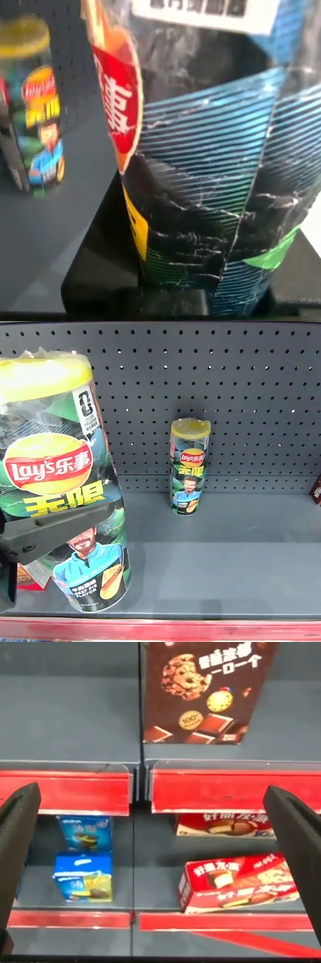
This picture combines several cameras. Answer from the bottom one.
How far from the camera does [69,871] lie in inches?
18.92

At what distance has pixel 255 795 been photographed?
269mm

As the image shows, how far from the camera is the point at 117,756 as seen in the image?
0.26 meters

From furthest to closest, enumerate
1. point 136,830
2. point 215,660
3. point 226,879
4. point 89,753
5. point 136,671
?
point 136,830
point 226,879
point 136,671
point 89,753
point 215,660

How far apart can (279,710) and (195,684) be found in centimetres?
13.2

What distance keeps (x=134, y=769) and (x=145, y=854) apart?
0.41 metres

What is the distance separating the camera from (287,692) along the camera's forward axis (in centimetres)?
33.2

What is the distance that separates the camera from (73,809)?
255 mm

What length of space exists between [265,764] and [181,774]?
7.5cm

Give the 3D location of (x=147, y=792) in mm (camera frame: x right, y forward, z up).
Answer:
(-12, 264, 8)

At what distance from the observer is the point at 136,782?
0.846 feet

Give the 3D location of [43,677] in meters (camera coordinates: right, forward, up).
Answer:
(-0.132, 0.319, 0.142)

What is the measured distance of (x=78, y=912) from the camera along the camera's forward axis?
561mm

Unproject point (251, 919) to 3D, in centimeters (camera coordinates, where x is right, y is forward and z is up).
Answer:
(17.4, 58.5, -22.9)

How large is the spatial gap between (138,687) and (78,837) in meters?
0.35

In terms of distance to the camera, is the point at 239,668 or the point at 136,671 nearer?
the point at 239,668

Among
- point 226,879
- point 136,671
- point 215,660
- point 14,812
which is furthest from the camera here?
point 226,879

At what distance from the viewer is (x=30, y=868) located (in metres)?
0.59

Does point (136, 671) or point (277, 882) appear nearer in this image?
point (136, 671)

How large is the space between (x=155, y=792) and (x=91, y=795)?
2.22 inches

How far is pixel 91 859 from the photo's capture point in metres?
0.49

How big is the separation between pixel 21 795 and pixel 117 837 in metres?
0.56

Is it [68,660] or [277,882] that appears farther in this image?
[277,882]
